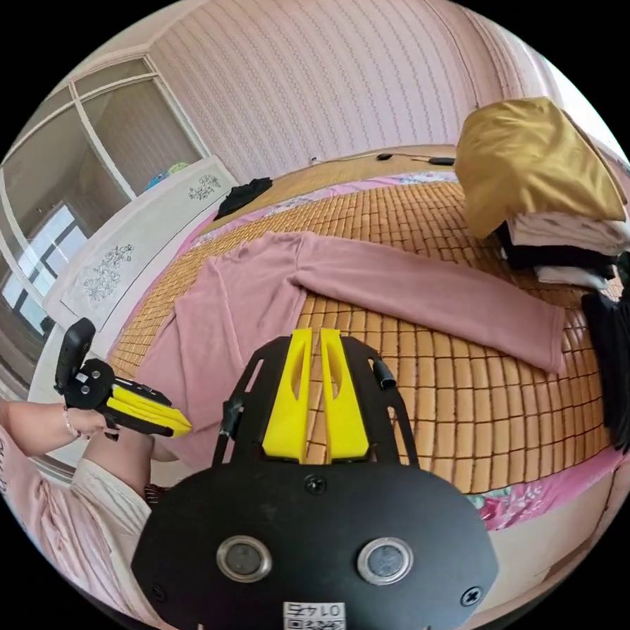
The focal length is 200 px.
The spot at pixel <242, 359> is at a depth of 0.32 meters.
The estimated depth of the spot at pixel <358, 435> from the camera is 0.06 meters.
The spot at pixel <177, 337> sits 0.44 meters from the camera.
